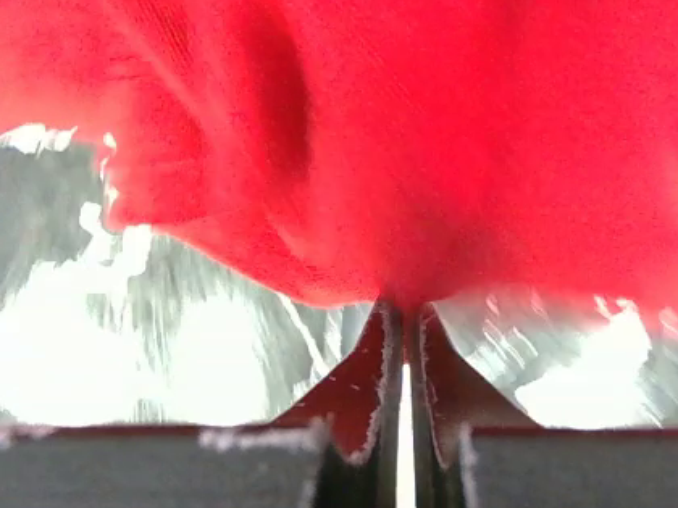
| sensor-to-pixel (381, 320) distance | 129 mm. |
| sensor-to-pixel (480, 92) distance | 132 mm. |
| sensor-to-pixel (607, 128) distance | 134 mm. |
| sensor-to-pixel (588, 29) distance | 126 mm. |
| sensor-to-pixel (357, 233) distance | 144 mm. |
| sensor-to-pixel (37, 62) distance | 144 mm. |
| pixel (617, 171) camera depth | 138 mm. |
